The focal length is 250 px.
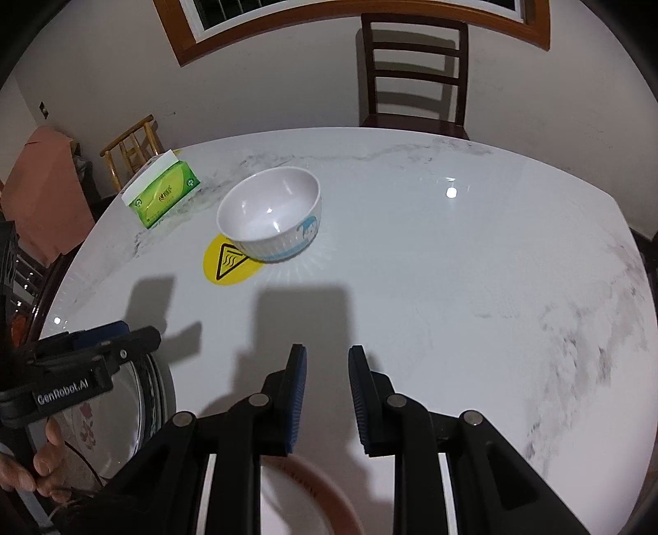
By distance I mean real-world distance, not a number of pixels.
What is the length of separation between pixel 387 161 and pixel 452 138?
16.4 centimetres

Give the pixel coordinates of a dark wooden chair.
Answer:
[415,74]

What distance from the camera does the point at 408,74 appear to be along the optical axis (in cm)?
58.3

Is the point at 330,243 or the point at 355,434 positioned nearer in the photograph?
the point at 355,434

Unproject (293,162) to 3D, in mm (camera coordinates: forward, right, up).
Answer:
(386, -53, 203)

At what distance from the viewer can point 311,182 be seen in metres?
0.261

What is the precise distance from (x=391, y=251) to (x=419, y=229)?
48 millimetres

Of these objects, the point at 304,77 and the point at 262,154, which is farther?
the point at 304,77

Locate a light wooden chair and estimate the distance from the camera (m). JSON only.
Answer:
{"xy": [131, 148], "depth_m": 1.007}

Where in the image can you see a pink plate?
(313,494)

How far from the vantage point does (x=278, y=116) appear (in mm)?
945

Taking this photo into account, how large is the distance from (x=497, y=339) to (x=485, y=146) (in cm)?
36.8

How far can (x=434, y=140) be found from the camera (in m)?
0.367

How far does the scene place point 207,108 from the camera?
3.056 ft

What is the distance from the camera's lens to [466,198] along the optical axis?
0.937ft

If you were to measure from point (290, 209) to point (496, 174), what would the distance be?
1.065 ft

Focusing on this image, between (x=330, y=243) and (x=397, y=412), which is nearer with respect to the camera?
(x=397, y=412)

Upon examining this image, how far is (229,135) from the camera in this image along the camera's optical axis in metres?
1.066

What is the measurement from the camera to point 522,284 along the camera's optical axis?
0.697ft

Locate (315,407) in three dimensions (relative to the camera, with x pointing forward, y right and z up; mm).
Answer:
(197, -8, -104)
